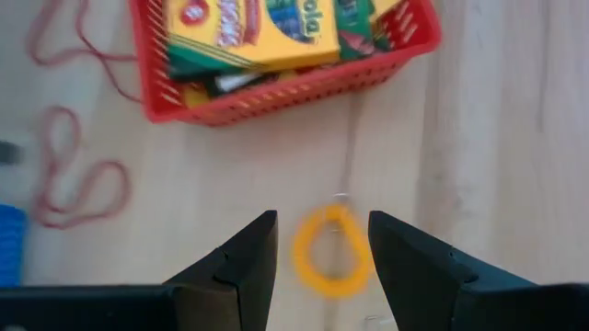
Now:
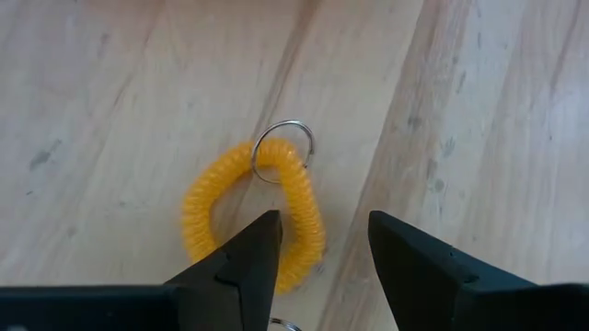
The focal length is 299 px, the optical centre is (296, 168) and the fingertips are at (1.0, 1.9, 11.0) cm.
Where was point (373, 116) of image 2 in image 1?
[409, 180]
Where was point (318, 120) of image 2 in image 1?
[375, 191]
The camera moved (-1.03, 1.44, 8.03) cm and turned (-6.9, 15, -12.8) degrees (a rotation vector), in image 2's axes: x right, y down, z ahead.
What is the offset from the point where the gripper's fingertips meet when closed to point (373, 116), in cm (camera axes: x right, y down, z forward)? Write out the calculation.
In image 1: (409, 180)
Lens distortion: small
Corrected for the turn = (409, 180) rotated by (6.9, -15, 12.8) degrees = (325, 159)
Disparity in x = 325 - 373 = -48 px
Pixels from centre = 325 - 296 = 29 px
Depth = (focal length · move right - pixels from centre · move ahead) / disparity = (299 · (-1.03) - 29 · 8.03) / (-48) = (-307.97 - 232.87) / (-48) = -540.84 / (-48) = 11.3 cm
Right of the camera = (x - centre x) · depth / focal length = (373 - 296) · 11.3 / 299 = 2.9 cm
Down from the camera = (y - centre y) · depth / focal length = (116 - 168) · 11.3 / 299 = -2.0 cm
Offset = (right, down, depth) - fingertips = (2.9, -2.0, 11.3) - (1.0, 1.9, 11.0) = (1.9, -3.9, 0.3) cm
Would closing now pinch that exact spot? no
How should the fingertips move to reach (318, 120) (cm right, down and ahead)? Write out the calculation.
In image 1: (375, 191)
Lens distortion: small
Corrected for the turn = (375, 191) rotated by (6.9, -15, 12.8) degrees = (293, 163)
Disparity in y = 163 - 120 = 43 px
Pixels from centre = 163 - 168 = -5 px
Depth = (focal length · move down - pixels from centre · move ahead) / disparity = (299 · 1.44 - (-5) · 8.03) / 43 = (430.56 - (-40.15)) / 43 = 470.71 / 43 = 10.9 cm
Right of the camera = (x - centre x) · depth / focal length = (318 - 296) · 10.9 / 299 = 0.8 cm
Down from the camera = (y - centre y) · depth / focal length = (120 - 168) · 10.9 / 299 = -1.7 cm
Offset = (right, down, depth) - fingertips = (0.8, -1.7, 10.9) - (1.0, 1.9, 11.0) = (-0.2, -3.6, -0.1) cm
Would closing now pinch that exact spot? no
